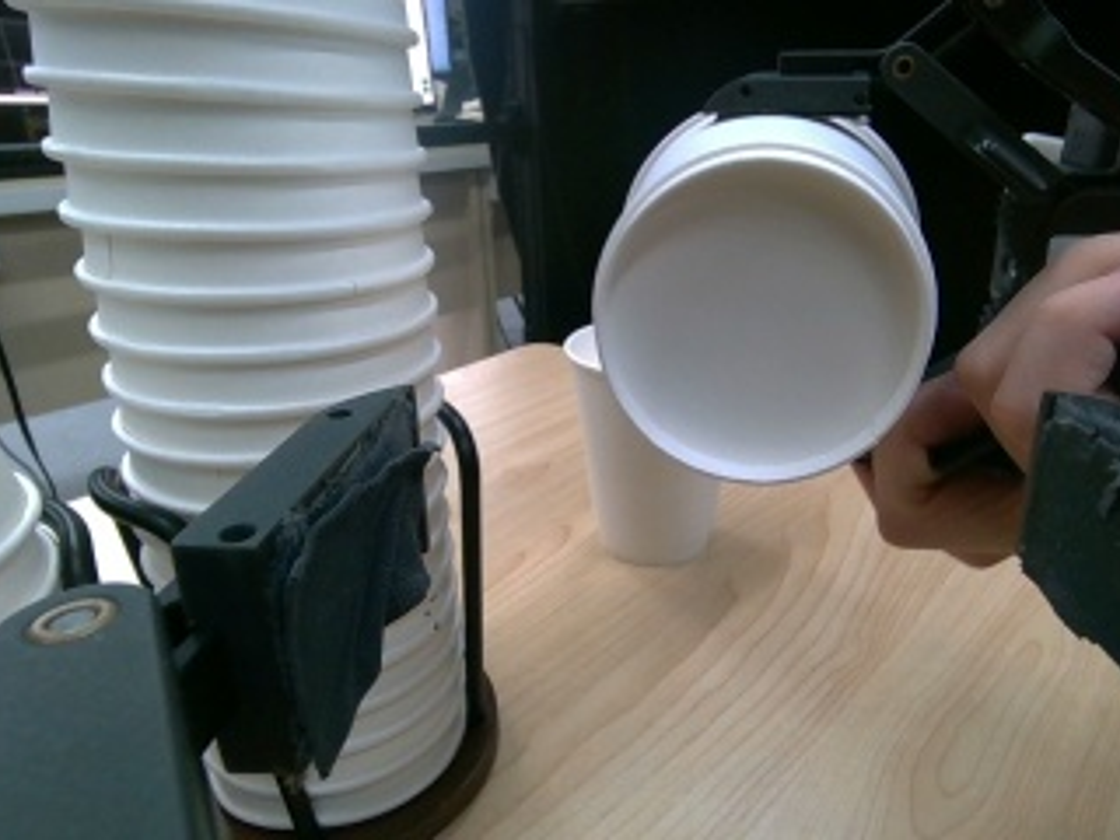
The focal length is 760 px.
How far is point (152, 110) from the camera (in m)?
0.155
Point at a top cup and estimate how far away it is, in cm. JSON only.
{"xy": [764, 306], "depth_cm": 12.9}
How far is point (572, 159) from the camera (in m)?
1.590
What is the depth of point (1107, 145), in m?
0.170
